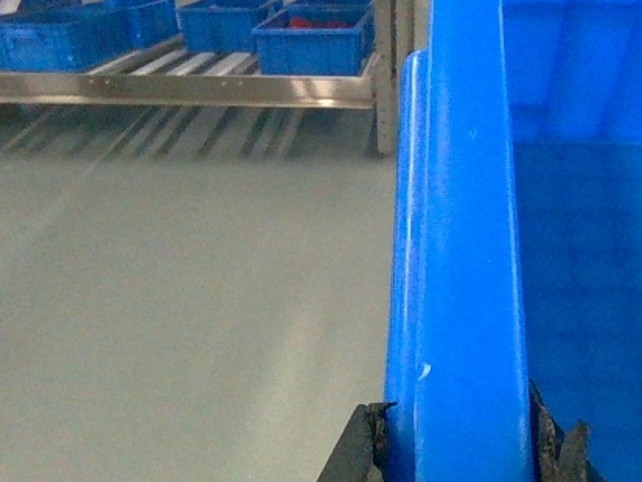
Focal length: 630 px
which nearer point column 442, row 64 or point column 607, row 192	point column 442, row 64
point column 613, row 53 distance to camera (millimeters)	255
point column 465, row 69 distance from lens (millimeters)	120
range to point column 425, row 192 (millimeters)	108
